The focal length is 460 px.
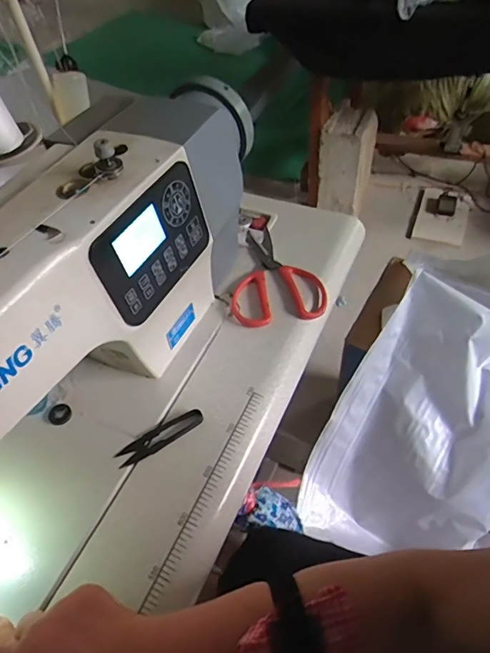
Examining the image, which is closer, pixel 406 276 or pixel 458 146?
pixel 406 276

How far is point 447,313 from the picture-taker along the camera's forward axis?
27.21 inches

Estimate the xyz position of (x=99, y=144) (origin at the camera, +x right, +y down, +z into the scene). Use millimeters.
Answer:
(-124, -155, 393)

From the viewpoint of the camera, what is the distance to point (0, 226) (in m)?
0.388

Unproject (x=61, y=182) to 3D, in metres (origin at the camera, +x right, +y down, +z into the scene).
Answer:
(-0.169, -0.132, 0.423)

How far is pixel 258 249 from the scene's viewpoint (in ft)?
2.217

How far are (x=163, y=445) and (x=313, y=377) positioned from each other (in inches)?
36.32

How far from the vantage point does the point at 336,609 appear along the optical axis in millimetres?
342

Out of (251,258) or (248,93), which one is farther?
(248,93)

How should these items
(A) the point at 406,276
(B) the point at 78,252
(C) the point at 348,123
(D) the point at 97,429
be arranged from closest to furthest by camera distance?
(B) the point at 78,252 < (D) the point at 97,429 < (A) the point at 406,276 < (C) the point at 348,123

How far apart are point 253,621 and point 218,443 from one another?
0.600ft

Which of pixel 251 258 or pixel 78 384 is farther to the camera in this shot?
pixel 251 258

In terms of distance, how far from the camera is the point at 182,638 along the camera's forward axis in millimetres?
326

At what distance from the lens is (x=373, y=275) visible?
5.482ft

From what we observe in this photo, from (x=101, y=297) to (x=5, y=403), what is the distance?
11.5 centimetres

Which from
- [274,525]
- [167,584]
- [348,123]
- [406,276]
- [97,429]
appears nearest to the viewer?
[167,584]

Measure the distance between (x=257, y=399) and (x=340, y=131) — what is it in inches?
50.52

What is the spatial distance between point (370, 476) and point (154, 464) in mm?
431

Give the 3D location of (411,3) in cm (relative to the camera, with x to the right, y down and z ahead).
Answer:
(44.3, -85.9, 122.3)

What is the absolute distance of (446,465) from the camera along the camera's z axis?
71.1 cm

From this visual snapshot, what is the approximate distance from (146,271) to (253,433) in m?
0.208

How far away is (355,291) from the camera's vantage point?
1.590m

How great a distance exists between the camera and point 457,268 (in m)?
0.934
